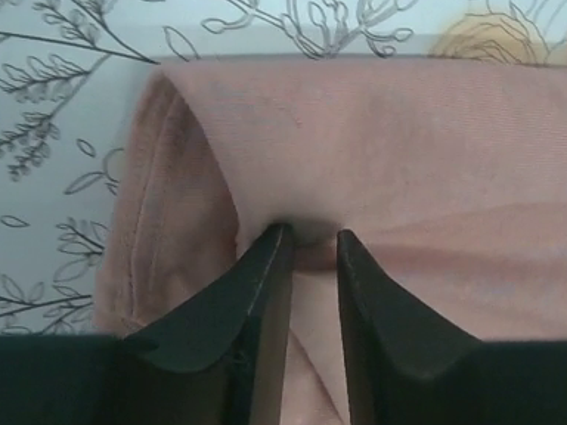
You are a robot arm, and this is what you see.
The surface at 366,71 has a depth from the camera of 138mm.
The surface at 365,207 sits 151mm from the camera.
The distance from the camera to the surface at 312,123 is 138mm.
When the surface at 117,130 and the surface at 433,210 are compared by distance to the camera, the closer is the surface at 117,130.
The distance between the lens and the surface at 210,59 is 133mm.
